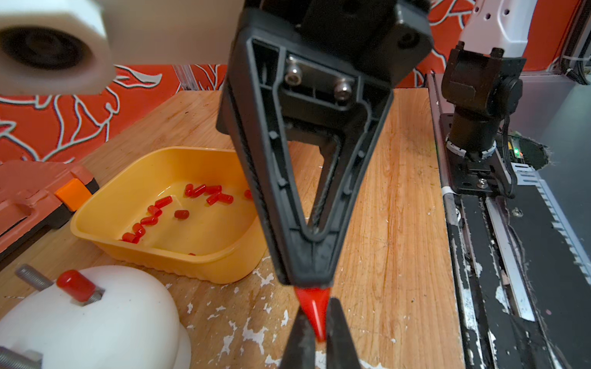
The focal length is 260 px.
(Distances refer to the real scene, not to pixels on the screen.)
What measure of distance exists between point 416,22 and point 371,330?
24.1 cm

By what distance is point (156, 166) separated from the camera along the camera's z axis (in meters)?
0.427

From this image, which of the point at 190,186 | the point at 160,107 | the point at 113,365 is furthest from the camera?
the point at 160,107

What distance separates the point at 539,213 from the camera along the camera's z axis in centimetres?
29.0

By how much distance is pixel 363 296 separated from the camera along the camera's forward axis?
266 mm

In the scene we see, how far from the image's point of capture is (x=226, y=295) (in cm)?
29.8

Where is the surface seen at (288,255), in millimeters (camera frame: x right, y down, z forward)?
(-2, 23, 91)

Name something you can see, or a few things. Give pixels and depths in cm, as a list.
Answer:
- yellow tray (105, 222): 36.9 cm

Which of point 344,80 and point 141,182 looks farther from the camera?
point 141,182

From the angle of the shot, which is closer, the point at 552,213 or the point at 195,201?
the point at 552,213

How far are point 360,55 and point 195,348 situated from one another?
0.282 meters

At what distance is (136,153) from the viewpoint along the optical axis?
1.893 feet

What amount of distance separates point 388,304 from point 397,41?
236mm

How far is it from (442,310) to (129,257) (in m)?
0.337

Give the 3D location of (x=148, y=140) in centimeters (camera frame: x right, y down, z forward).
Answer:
(-32.5, -9.4, 60.7)

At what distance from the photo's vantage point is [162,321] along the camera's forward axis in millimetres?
212

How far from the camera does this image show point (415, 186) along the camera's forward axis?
36.1 centimetres

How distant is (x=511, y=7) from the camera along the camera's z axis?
10.03 inches
